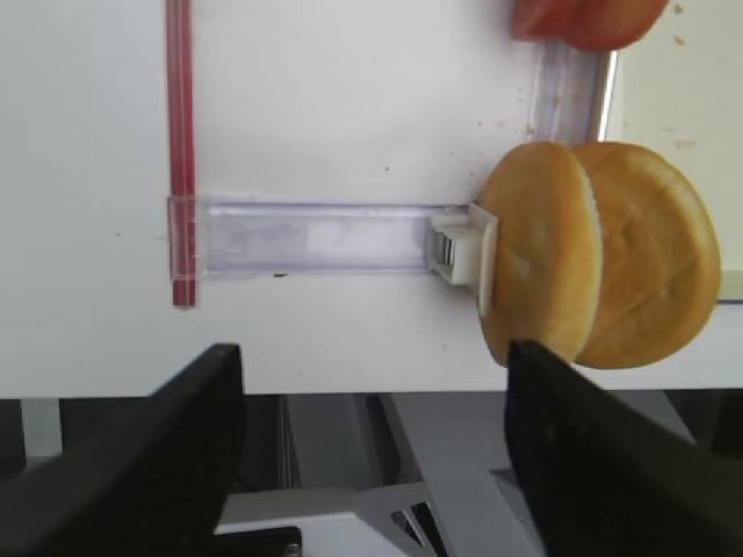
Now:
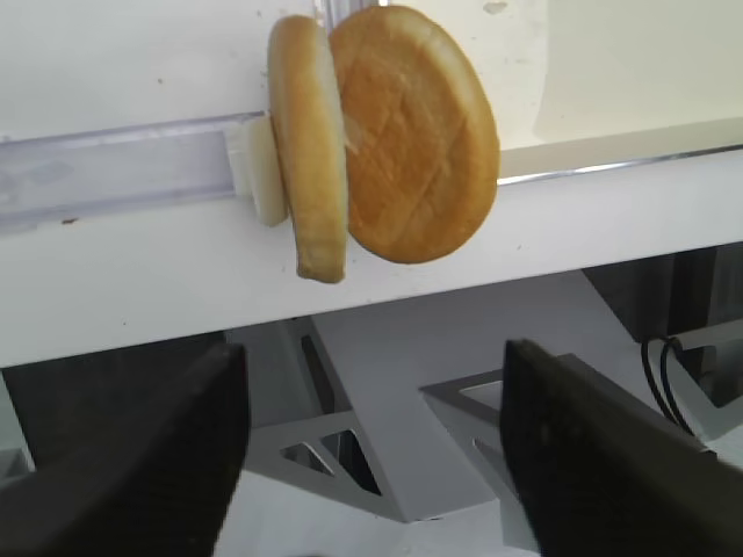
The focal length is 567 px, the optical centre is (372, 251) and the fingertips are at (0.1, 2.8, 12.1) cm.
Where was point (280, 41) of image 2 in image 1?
[536, 163]
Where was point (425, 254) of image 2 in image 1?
[617, 363]
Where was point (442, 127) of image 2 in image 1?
[668, 258]
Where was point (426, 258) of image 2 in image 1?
[616, 366]
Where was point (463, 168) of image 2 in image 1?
[685, 298]
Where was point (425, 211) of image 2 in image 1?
[628, 326]
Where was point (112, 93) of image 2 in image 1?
[345, 173]
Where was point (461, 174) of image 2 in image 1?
[681, 302]
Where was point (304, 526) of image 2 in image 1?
out of view
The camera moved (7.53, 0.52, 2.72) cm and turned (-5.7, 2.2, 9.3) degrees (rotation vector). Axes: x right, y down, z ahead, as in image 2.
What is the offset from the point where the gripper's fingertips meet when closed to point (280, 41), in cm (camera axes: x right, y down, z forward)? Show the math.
Match in image 1: (536, 163)
Lens distortion: small
With the camera's turn undone = (536, 163) rotated by (5.7, -2.2, -9.3) degrees = (495, 81)
Disparity in x = 495 - 280 = 215 px
Pixels from centre = 495 - 372 = 123 px
Depth = (focal length × move right - pixels from centre × move ahead) / disparity = (567 × 7.53 - 123 × 2.72) / 215 = (4269.51 - 334.56) / 215 = 3934.95 / 215 = 18.3 cm
Right of the camera = (x - centre x) × depth / focal length = (280 - 372) × 18.3 / 567 = -3.0 cm
Down from the camera = (y - centre y) × depth / focal length = (41 - 251) × 18.3 / 567 = -6.8 cm
Offset = (right, down, depth) - fingertips = (-3.0, -6.8, 18.3) - (0.1, 2.8, 12.1) = (-3.1, -9.6, 6.2) cm
Between the fingers? no
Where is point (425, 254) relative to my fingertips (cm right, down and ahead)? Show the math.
Match in image 1: (617, 363)
Lens distortion: small
With the camera's turn undone = (617, 363) rotated by (5.7, -2.2, -9.3) degrees = (599, 266)
Disparity in x = 599 - 425 = 174 px
Pixels from centre = 599 - 372 = 227 px
Depth = (focal length × move right - pixels from centre × move ahead) / disparity = (567 × 7.53 - 227 × 2.72) / 174 = (4269.51 - 617.44) / 174 = 3652.07 / 174 = 21.0 cm
Right of the camera = (x - centre x) × depth / focal length = (425 - 372) × 21.0 / 567 = 2.0 cm
Down from the camera = (y - centre y) × depth / focal length = (254 - 251) × 21.0 / 567 = 0.1 cm
Offset = (right, down, depth) - fingertips = (2.0, 0.1, 21.0) - (0.1, 2.8, 12.1) = (1.9, -2.7, 8.9) cm
Between the fingers? no
